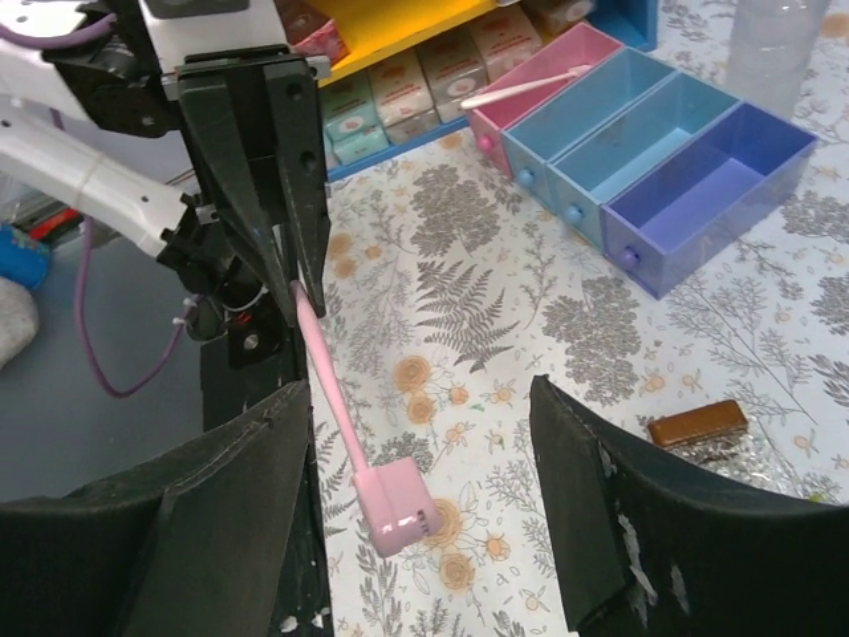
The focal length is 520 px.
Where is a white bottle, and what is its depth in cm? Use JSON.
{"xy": [776, 32], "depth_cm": 41.7}
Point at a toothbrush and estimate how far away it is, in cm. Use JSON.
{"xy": [395, 503], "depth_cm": 16.2}
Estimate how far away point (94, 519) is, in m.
0.053
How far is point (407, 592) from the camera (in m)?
0.429
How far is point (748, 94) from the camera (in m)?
0.471
